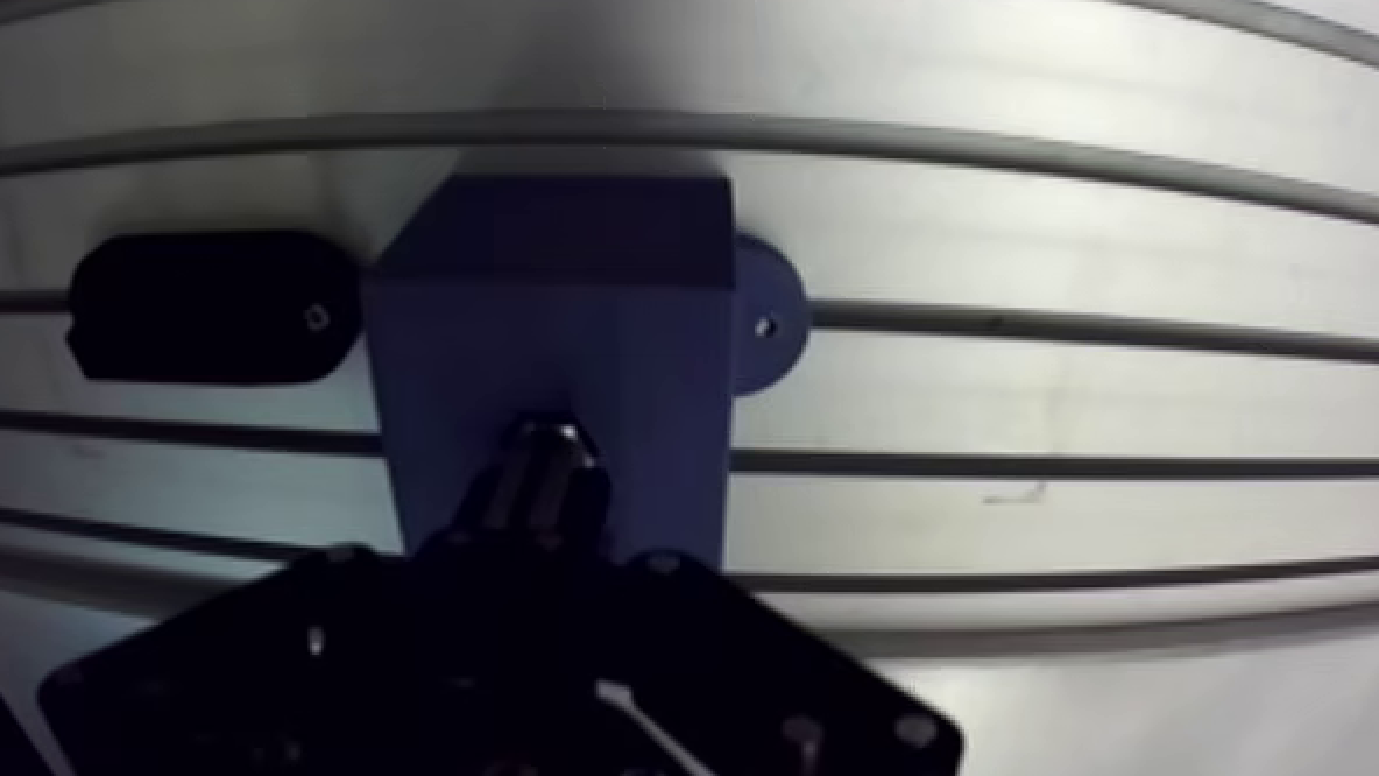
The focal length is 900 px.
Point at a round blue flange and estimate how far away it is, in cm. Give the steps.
Position in the image: (769, 287)
Endpoints: (772, 248), (772, 383)
Size in pixels = 383 − 248 = 135 px
Physical size ≈ 3.7 cm
Depth = focal length × physical size / size in pixels = 900 × 3.7 / 135 = 24.7 cm
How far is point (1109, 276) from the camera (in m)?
0.237
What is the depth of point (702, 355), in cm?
17.2
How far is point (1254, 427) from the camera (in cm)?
26.4
